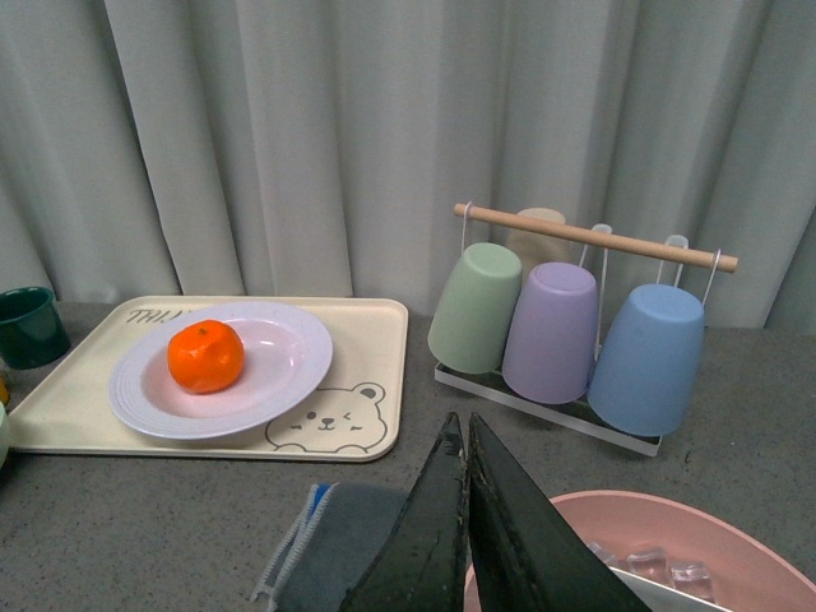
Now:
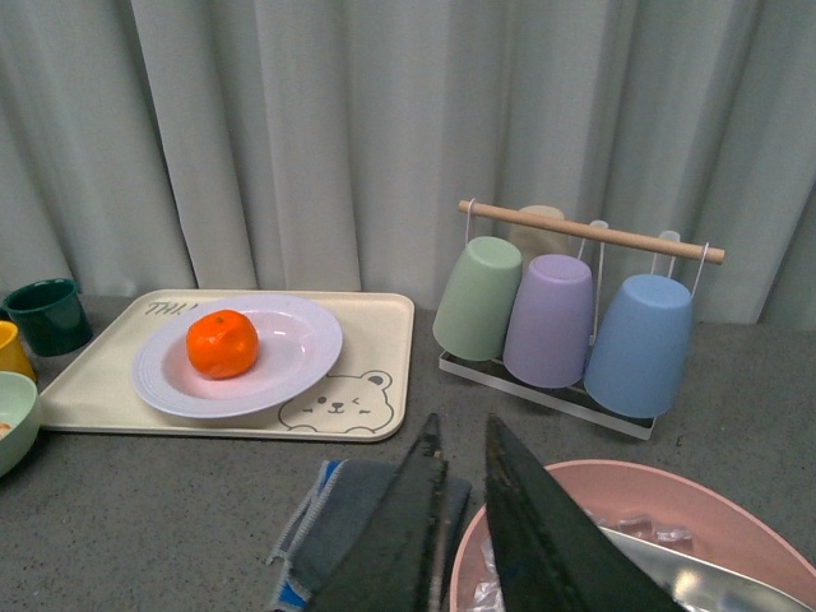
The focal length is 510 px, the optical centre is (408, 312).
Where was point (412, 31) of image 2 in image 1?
[404, 23]
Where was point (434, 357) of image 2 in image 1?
[429, 367]
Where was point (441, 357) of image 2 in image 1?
[437, 368]
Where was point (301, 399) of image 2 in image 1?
[289, 415]
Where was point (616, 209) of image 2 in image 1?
[618, 210]
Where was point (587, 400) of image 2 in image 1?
[590, 415]
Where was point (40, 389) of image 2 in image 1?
[10, 407]
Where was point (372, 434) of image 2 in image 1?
[365, 453]
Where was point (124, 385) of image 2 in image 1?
[102, 401]
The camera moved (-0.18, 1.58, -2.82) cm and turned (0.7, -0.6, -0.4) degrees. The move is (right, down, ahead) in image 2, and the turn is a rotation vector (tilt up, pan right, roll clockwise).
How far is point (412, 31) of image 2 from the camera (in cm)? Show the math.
In image 1: (404, 23)
Lens distortion: small
Without the rotation = (404, 23) rotated by (-0.7, 0.6, 0.4) degrees = (411, 31)
Shift in x = 411 − 412 = -1 px, too small to triangulate
Depth ≈ 52.6 cm
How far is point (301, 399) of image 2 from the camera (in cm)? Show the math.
In image 1: (289, 415)
Lens distortion: small
Without the rotation = (289, 415) rotated by (-0.7, 0.6, 0.4) degrees = (294, 420)
Shift in y = 420 − 399 = 21 px
Pixels from centre = 420 − 312 = 108 px
Depth = (focal length × move down − pixels from centre × move ahead) / shift = (510 × 1.58 − 108 × (-2.82)) / 21 = (805.8 − (-304.56)) / 21 = 1110.36 / 21 = 52.9 cm
